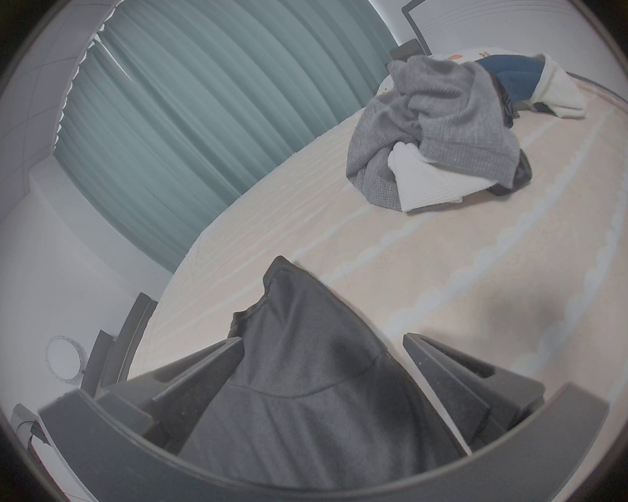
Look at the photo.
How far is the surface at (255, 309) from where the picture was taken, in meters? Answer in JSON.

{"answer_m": 0.226}

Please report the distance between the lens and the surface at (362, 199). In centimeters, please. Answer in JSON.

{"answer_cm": 25.1}

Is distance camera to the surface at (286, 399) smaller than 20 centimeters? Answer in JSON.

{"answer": true}

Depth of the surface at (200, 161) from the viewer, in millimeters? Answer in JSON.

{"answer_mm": 1208}

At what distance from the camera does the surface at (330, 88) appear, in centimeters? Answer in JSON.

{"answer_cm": 94.3}

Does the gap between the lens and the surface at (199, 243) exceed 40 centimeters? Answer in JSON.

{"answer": true}

